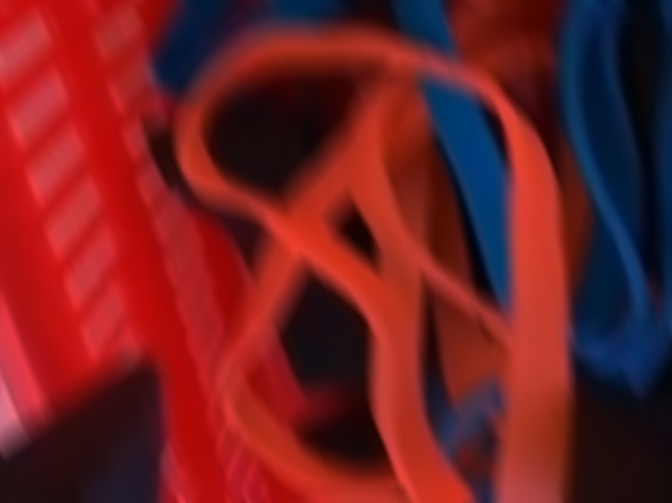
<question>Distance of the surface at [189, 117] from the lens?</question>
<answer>12.4 cm</answer>
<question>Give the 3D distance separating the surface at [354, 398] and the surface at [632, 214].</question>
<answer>5.3 cm</answer>
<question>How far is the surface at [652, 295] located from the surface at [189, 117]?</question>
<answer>6.0 cm</answer>
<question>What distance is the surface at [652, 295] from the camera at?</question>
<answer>12.6 cm</answer>
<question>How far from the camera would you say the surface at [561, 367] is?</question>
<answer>10.6 cm</answer>
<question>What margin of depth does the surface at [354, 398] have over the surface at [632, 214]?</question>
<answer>3.1 cm</answer>
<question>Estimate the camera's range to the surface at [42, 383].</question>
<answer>11.0 cm</answer>
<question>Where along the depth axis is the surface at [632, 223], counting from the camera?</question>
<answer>12.4 cm</answer>
